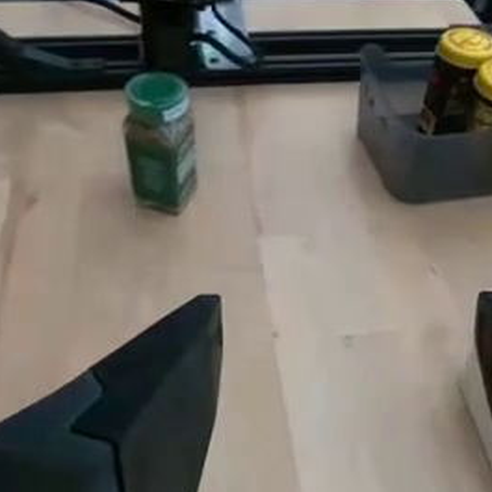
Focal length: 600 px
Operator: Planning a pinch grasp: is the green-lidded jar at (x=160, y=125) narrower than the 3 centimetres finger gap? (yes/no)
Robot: no
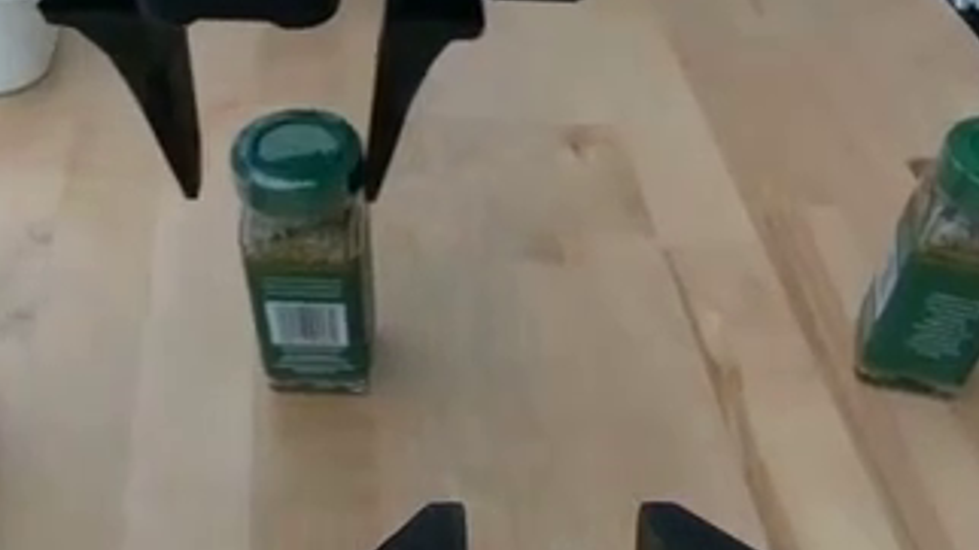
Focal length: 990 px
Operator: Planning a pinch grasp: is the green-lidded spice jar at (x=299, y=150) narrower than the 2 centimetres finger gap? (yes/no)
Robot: no
